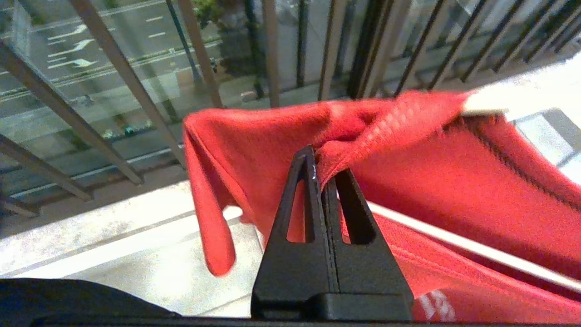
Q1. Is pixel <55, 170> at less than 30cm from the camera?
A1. no

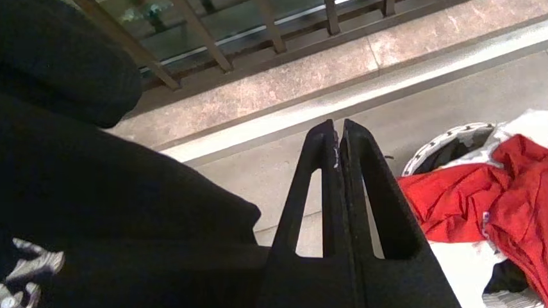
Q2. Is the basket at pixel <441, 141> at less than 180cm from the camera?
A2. yes

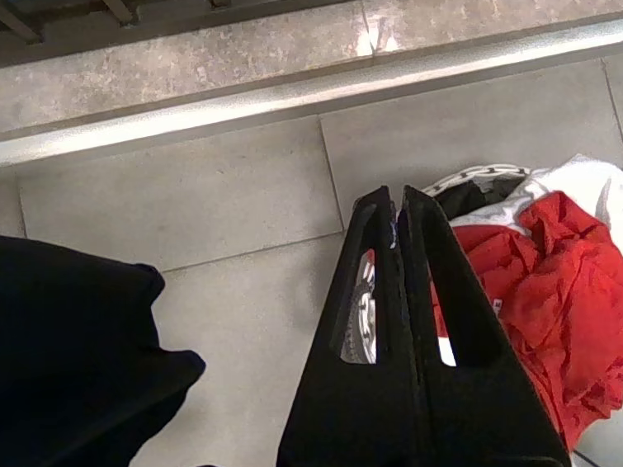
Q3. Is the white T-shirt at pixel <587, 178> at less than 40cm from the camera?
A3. no

